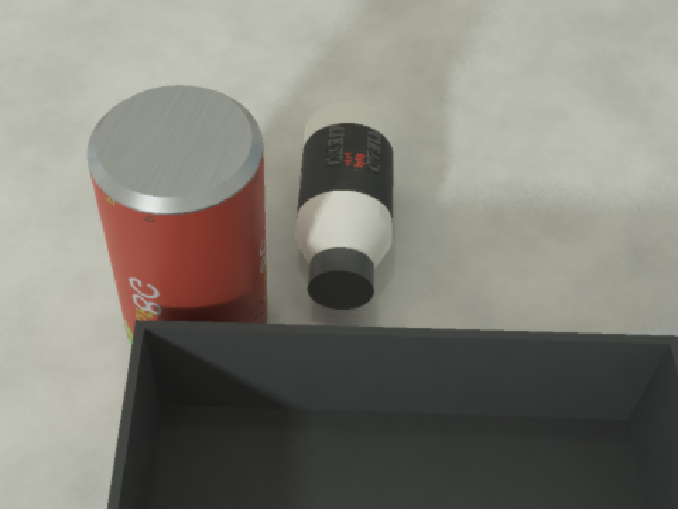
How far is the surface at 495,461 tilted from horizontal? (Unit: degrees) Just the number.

0

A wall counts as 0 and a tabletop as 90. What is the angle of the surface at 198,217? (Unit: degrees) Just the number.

1

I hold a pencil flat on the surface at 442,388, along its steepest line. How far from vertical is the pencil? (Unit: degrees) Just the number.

0

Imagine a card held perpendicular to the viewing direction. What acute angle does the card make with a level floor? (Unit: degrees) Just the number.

38

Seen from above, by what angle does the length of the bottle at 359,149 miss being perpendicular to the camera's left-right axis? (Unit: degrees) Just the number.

1

